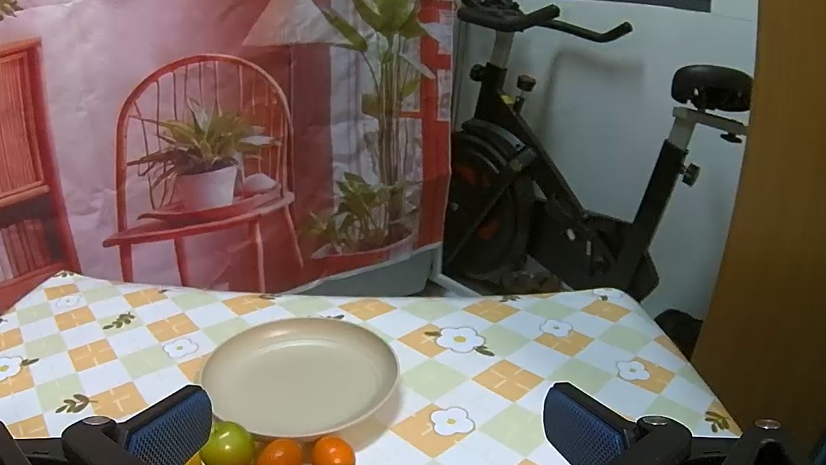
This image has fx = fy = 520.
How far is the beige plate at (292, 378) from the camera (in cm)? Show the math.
True size ≈ 19.8 cm
Opposite edges: (199, 378), (397, 378)
Size in pixels = 397 - 199 = 198 px
Distance from the camera = focal length × true size / size in pixels = 520 × 19.8 / 198 = 52.0 cm
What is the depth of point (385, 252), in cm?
145.8
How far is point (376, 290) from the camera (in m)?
1.504
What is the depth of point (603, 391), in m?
0.484
